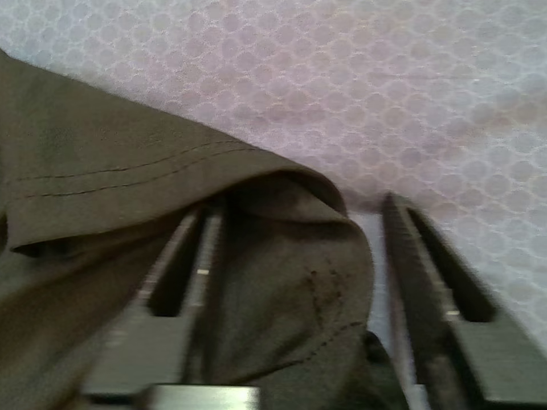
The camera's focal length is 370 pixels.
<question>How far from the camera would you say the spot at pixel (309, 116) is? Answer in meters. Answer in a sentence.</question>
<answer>The range from the camera to the spot at pixel (309, 116) is 0.127 m.</answer>
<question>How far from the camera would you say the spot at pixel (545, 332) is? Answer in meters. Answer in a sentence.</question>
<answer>The spot at pixel (545, 332) is at a depth of 0.109 m.</answer>
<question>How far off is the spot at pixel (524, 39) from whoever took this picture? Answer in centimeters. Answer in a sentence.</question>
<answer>In this image, the depth of the spot at pixel (524, 39) is roughly 11.3 cm.</answer>
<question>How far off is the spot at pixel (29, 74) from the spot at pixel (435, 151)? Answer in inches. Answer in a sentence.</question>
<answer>Taking depth into account, the spot at pixel (435, 151) and the spot at pixel (29, 74) are 5.6 in apart.</answer>
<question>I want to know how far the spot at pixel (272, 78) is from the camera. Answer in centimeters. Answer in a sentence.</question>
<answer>Relative to the camera, the spot at pixel (272, 78) sits at a depth of 12.9 cm.</answer>
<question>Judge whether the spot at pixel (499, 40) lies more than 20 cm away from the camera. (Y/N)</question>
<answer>N</answer>
